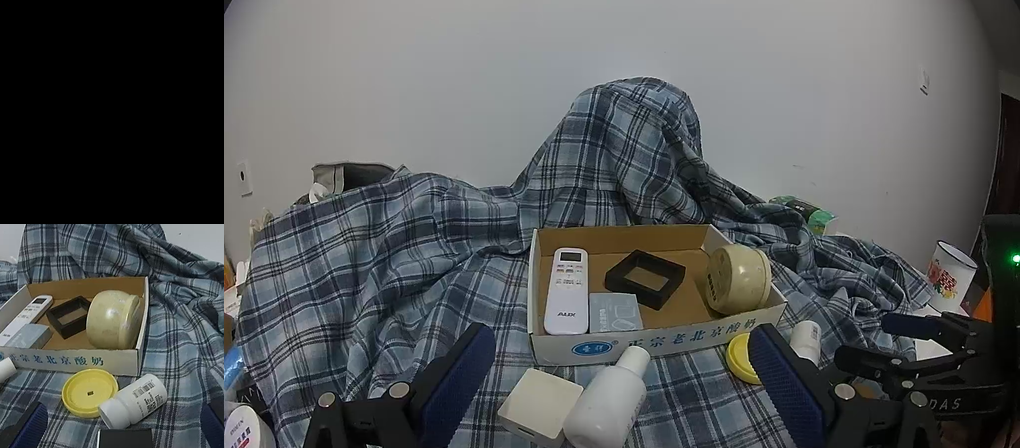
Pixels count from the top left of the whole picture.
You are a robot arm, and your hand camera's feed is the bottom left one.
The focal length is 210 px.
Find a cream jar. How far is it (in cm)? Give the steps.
Position in the image: (113, 318)
Endpoints: (112, 350), (117, 290)
Size in the image = √((117 - 112)² + (350 - 290)²) = 60 px
Actual size ≈ 6.6 cm
Distance = focal length × actual size / size in the image = 210 × 6.6 / 60 = 23.1 cm
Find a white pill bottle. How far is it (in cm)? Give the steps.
Position in the image: (135, 399)
Endpoints: (124, 387), (143, 419)
Size in the image = √((143 - 124)² + (419 - 387)²) = 37 px
Actual size ≈ 3.2 cm
Distance = focal length × actual size / size in the image = 210 × 3.2 / 37 = 18.2 cm
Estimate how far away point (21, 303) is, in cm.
36.0
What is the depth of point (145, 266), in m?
0.352
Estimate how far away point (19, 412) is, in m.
0.200
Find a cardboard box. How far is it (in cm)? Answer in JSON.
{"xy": [68, 361], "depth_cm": 22.6}
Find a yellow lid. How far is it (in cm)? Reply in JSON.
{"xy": [89, 392], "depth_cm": 21.1}
